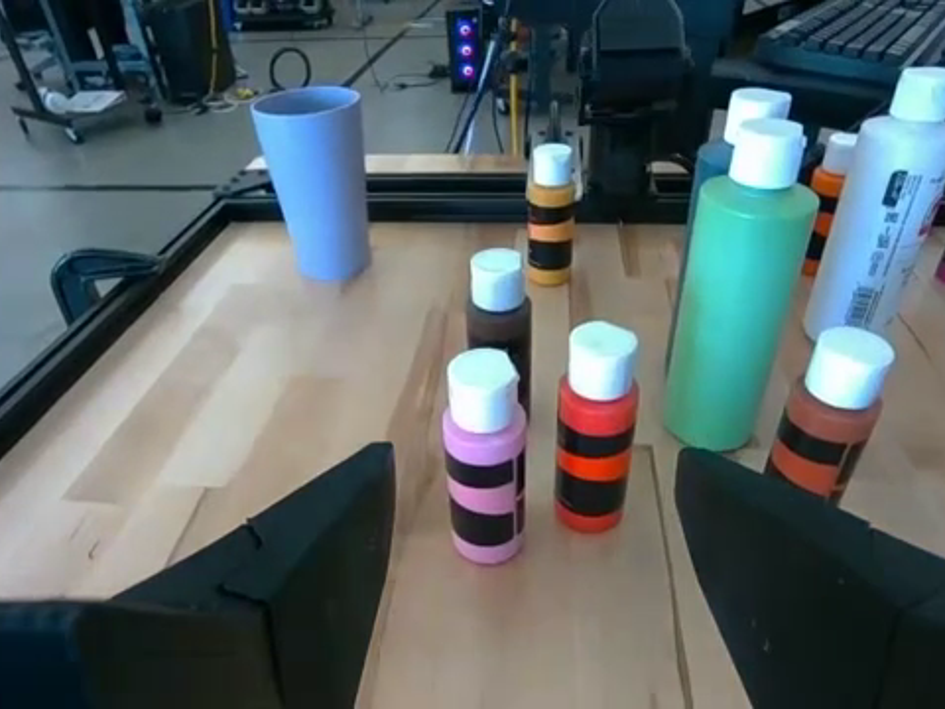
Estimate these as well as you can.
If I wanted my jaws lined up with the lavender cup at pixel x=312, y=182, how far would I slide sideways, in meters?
left by 0.132 m
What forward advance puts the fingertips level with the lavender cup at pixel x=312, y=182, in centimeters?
37.4 cm
